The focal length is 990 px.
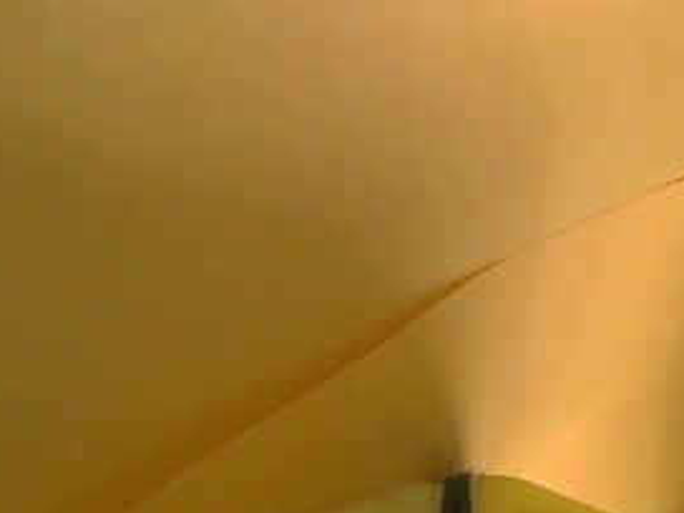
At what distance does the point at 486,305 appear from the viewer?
8.5 cm

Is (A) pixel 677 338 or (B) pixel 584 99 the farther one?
(A) pixel 677 338

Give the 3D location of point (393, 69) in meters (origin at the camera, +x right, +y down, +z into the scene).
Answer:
(0.004, -0.013, 0.069)

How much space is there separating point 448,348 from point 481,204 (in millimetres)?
13

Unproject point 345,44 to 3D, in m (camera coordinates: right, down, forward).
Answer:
(0.000, -0.014, 0.065)

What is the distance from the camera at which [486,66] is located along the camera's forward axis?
0.073 metres

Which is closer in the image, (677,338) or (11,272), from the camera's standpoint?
(11,272)

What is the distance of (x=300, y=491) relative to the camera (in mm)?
81

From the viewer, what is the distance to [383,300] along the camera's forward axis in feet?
0.257

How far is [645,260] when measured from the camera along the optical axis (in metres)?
0.097

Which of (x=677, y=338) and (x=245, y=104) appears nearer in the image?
(x=245, y=104)

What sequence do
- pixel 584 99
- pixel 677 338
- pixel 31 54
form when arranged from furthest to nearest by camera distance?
pixel 677 338, pixel 584 99, pixel 31 54

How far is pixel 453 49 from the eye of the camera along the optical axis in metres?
0.071

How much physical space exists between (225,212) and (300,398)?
0.018 metres

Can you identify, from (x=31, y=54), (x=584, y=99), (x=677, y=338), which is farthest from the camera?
(x=677, y=338)

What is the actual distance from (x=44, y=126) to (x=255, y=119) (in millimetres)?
14

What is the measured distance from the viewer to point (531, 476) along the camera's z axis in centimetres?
10.1

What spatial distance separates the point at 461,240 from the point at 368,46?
0.068 ft

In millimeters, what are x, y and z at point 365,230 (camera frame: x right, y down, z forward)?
(2, -2, 74)

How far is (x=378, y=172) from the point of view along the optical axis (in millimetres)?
72

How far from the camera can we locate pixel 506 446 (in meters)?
0.096

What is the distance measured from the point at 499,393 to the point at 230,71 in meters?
0.044
